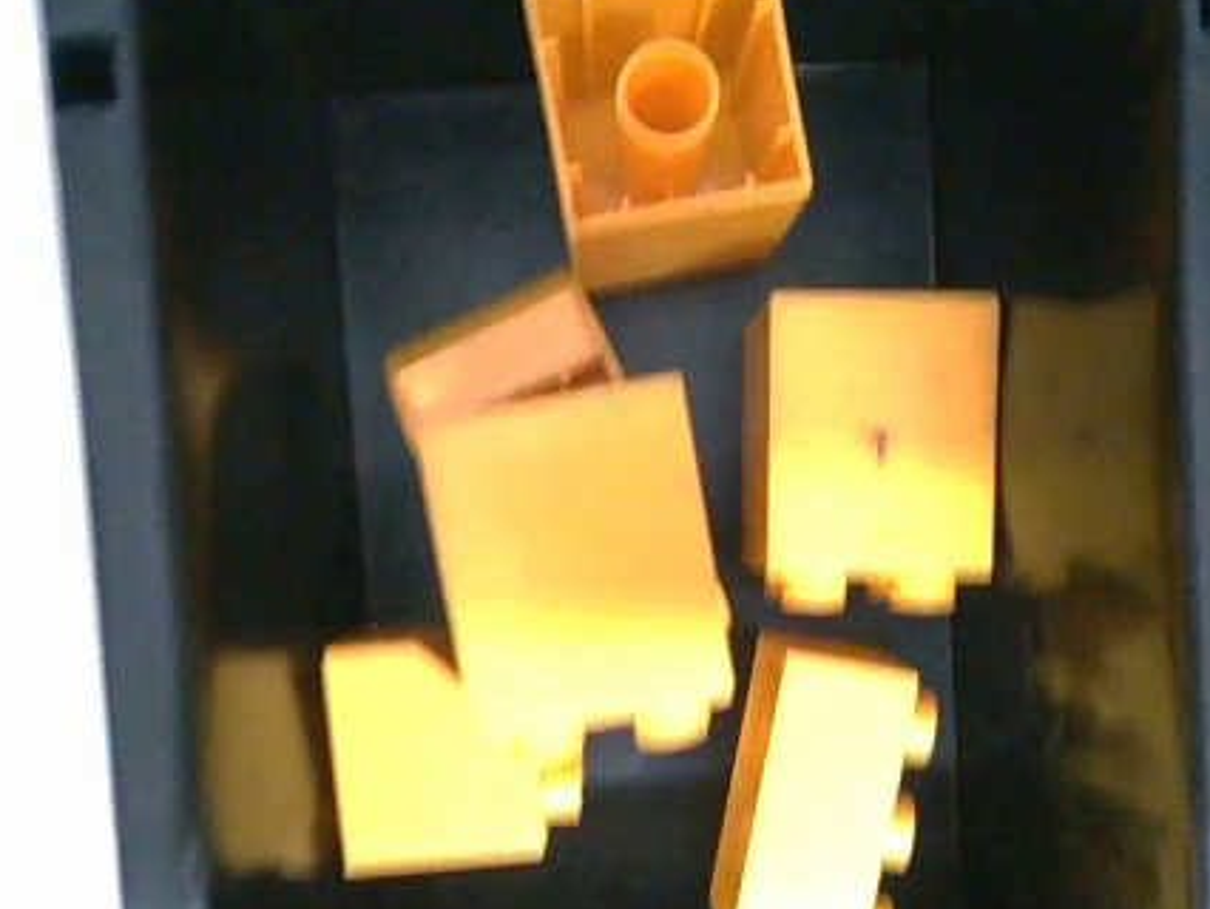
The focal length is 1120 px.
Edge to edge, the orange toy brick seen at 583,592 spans 3.2 centimetres.
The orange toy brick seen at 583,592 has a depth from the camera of 13.3 centimetres.
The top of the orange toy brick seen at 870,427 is 3.2 centimetres above the table.
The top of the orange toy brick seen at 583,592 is 5.7 centimetres above the table.
